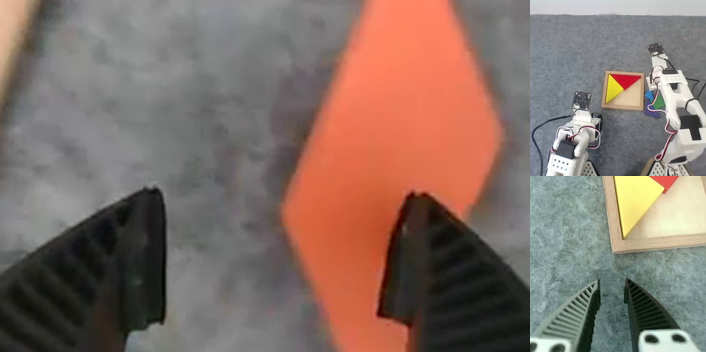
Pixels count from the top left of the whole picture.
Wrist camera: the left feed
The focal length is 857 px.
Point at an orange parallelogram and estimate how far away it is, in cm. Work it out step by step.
Location: (395, 101)
Opposite edges: (308, 135), (473, 202)
Span in the image = √((473 - 308)² + (202 - 135)²) = 178 px
Physical span ≈ 2.8 cm
Depth = focal length × physical span / span in the image = 857 × 2.8 / 178 = 13.5 cm
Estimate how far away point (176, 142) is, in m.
0.133
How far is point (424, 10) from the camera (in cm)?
13.1
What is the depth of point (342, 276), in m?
0.134
